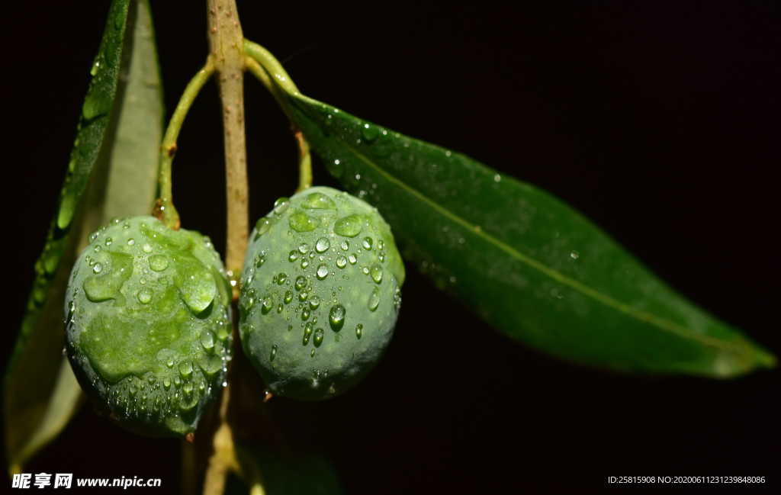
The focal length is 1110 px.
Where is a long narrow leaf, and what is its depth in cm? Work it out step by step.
Location: (519, 255)
Edges: (265, 68), (773, 364)
Span in the image = √((773 - 265)² + (364 - 68)²) = 588 px
True span ≈ 6.0 cm
Depth = focal length × true span / span in the image = 1110 × 6.0 / 588 = 11.3 cm
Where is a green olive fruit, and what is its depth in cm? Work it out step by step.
Location: (149, 324)
Edges: (136, 216), (162, 435)
Span in the image = √((162 - 136)² + (435 - 216)²) = 221 px
True span ≈ 2.1 cm
Depth = focal length × true span / span in the image = 1110 × 2.1 / 221 = 10.5 cm
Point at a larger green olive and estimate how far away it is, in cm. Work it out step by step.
Location: (319, 294)
Edges: (301, 398), (334, 189)
Span in the image = √((334 - 301)² + (398 - 189)²) = 212 px
True span ≈ 2.1 cm
Depth = focal length × true span / span in the image = 1110 × 2.1 / 212 = 11.0 cm
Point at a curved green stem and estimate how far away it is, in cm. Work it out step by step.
Location: (170, 147)
Edges: (159, 218), (209, 57)
Span in the image = √((209 - 159)² + (218 - 57)²) = 169 px
True span ≈ 1.7 cm
Depth = focal length × true span / span in the image = 1110 × 1.7 / 169 = 11.2 cm
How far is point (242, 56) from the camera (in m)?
0.114
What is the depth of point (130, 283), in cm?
10.4
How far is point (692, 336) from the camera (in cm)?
10.4
